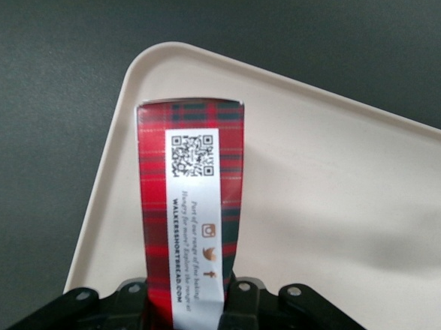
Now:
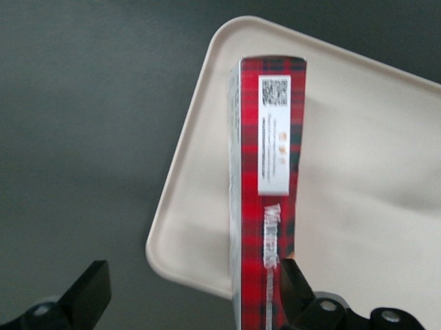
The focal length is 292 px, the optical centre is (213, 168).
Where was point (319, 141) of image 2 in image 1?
[279, 196]
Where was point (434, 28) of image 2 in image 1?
[390, 59]
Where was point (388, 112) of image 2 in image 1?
[356, 155]
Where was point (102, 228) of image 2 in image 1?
out of view
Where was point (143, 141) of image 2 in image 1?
[36, 212]
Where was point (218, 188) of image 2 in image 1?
hidden
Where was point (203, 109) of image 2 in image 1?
[122, 163]
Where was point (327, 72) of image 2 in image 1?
[280, 110]
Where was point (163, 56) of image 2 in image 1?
[63, 95]
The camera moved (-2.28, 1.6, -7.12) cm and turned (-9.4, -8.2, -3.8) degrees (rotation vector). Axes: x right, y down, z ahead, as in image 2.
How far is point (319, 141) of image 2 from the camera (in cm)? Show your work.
In image 1: (279, 196)
Lens distortion: small
Corrected for the turn = (279, 196) rotated by (9.4, 8.2, 3.8) degrees = (324, 154)
Disparity in y = 154 - 141 = 13 px
Pixels from centre = 154 - 168 = -14 px
Depth = (focal length * move down - pixels from centre * move ahead) / disparity = (292 * 1.6 - (-14) * (-7.12)) / 13 = (467.2 - 99.68) / 13 = 367.52 / 13 = 28.3 cm
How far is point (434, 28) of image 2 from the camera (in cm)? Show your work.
In image 1: (390, 59)
Lens distortion: small
Corrected for the turn = (390, 59) rotated by (9.4, 8.2, 3.8) degrees = (482, 0)
Disparity in x = 482 - 434 = 48 px
Pixels from centre = 482 - 213 = 269 px
Depth = (focal length * move right - pixels from centre * move ahead) / disparity = (292 * (-2.28) - 269 * (-7.12)) / 48 = (-665.76 - (-1915.28)) / 48 = 1249.52 / 48 = 26.0 cm
